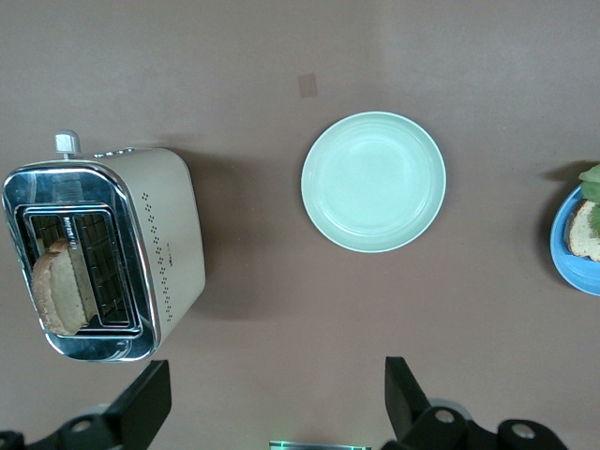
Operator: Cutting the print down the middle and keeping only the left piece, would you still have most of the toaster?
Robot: yes
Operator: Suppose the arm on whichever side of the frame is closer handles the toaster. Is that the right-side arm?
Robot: no
